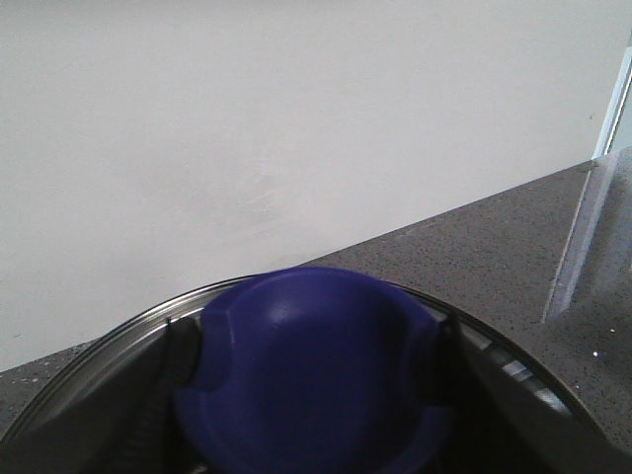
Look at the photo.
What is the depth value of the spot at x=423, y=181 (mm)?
508 millimeters.

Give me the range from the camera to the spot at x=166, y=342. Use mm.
96 millimeters.

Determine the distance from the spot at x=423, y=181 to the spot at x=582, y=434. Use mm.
447 millimeters.

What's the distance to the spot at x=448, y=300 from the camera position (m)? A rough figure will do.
0.42 meters.

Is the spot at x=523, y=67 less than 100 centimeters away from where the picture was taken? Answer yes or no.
Yes.

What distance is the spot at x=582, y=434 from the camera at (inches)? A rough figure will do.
3 inches.

